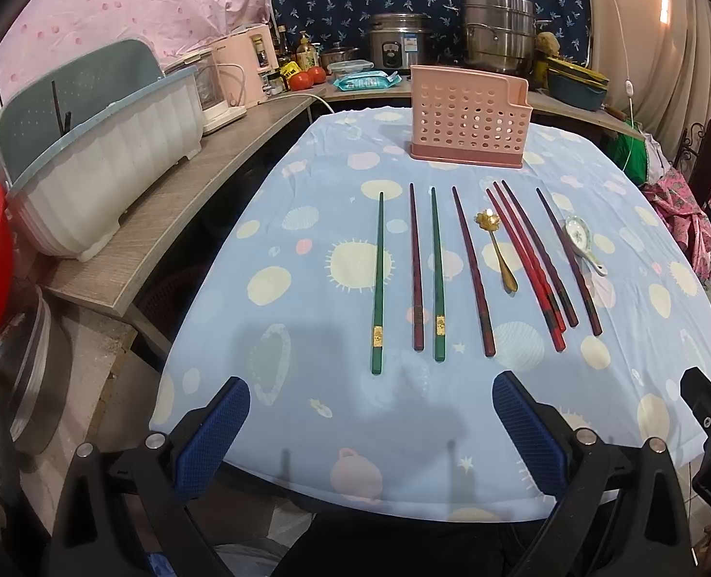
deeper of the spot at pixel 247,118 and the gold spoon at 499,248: the spot at pixel 247,118
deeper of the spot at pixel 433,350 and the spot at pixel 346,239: the spot at pixel 346,239
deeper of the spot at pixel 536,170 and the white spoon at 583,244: the spot at pixel 536,170
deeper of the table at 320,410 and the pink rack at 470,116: the pink rack
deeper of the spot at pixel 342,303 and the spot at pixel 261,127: the spot at pixel 261,127
